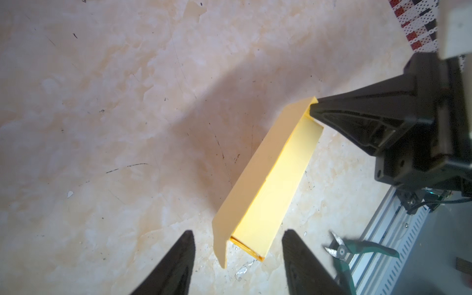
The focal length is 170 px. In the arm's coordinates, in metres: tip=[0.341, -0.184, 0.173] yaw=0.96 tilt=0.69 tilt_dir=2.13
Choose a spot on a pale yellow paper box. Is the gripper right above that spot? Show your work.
Pale yellow paper box: at (248, 219)
Going straight down, the gripper lands at: (204, 200)
Gap right in the image ≈ 0.025 m
Gap up in the image ≈ -0.003 m
Image right, in the arm's axes = (cos(yaw), sin(yaw)) = (cos(0.96), sin(0.96)) = (0.574, 0.819)
Image up, in the arm's axes = (-sin(yaw), cos(yaw)) = (-0.819, 0.574)
Move = gap right × image right + gap up × image up = 0.025 × (0.574, 0.819) + (-0.003) × (-0.819, 0.574) = (0.017, 0.019) m
New position = tip + move = (0.341, -0.184) + (0.017, 0.019) = (0.358, -0.165) m
Distance to move = √(0.017² + 0.019²) = 0.025 m
Lined up (within 0.02 m)? 0.025 ≥ 0.02, so no
